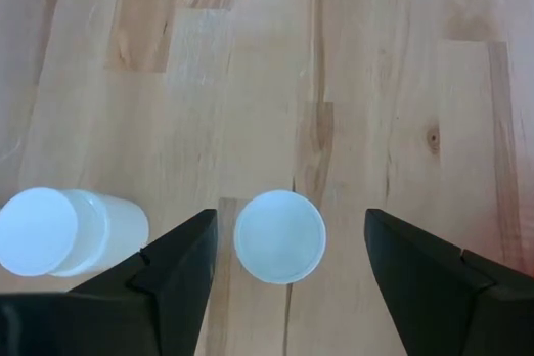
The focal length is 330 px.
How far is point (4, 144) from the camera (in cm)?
21.6
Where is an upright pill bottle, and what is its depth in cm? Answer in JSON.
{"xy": [281, 236], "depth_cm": 12.7}
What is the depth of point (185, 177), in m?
0.206
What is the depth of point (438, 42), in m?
0.214
